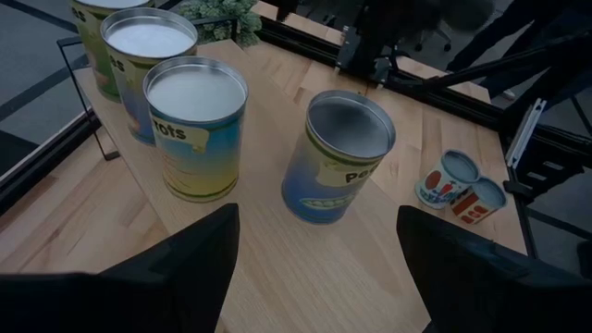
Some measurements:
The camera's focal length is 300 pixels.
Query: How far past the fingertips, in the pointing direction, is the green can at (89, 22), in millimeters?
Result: That'd be 170 mm.
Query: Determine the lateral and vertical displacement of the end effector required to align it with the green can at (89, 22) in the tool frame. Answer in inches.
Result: It's 7 in left and 3 in up.
